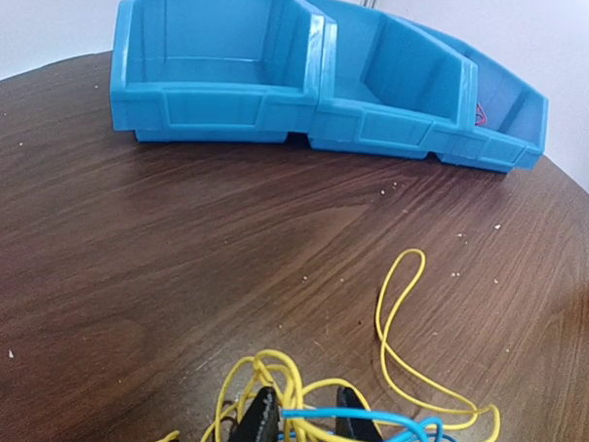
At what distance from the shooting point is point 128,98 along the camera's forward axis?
19.9 cm

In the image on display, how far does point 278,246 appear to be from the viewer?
203mm

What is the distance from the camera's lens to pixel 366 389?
0.484 ft

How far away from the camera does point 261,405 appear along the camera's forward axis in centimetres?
7.8

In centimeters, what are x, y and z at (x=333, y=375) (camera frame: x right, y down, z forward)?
(1.9, 7.7, 15.1)

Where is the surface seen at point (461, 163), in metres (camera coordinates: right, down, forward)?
(0.186, -0.065, 0.329)

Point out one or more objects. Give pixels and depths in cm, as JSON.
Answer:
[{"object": "bin", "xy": [217, 114], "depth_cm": 23.0}]

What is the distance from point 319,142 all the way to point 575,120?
0.544m

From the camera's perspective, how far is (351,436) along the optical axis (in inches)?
2.52

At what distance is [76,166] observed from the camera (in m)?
0.216

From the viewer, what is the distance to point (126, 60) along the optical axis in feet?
0.622

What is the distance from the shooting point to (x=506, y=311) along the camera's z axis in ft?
0.658

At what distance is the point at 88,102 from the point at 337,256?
29.5cm

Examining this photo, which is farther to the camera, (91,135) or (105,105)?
(105,105)

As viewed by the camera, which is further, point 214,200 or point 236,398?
point 214,200

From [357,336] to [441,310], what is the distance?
6.4 centimetres

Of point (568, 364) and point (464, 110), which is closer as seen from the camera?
point (568, 364)

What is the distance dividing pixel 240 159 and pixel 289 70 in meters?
0.092
